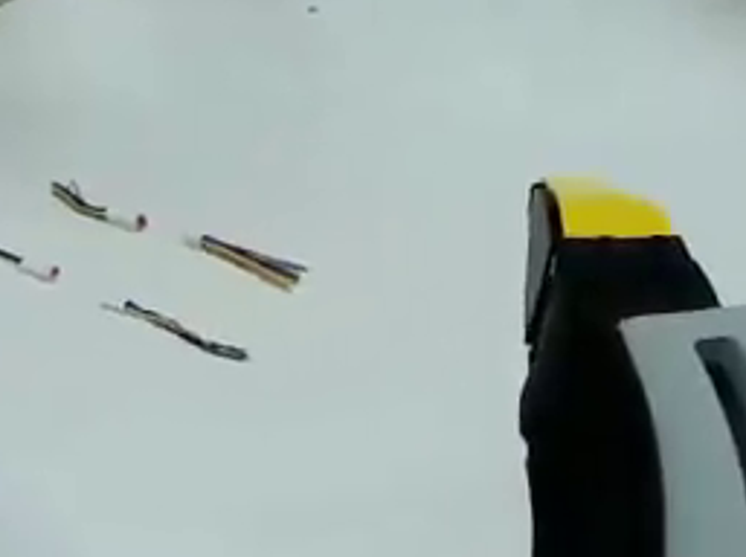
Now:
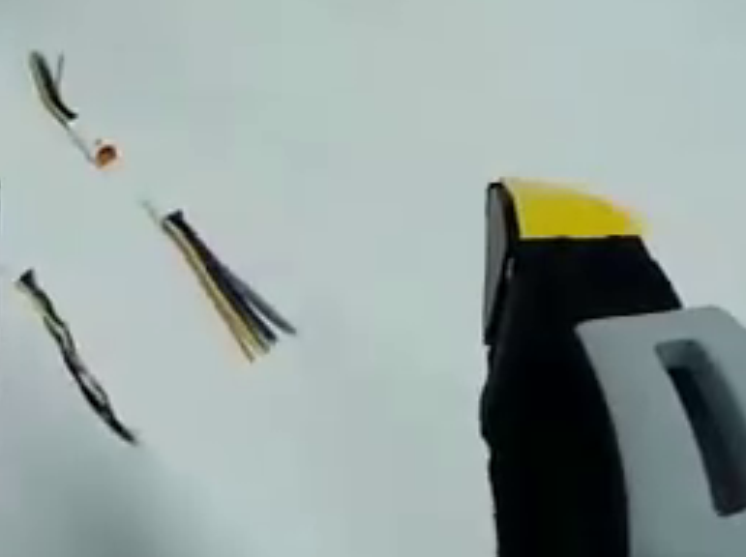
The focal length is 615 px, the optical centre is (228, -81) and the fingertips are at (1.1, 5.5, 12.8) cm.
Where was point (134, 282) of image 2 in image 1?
[194, 296]
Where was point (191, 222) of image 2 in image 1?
[216, 238]
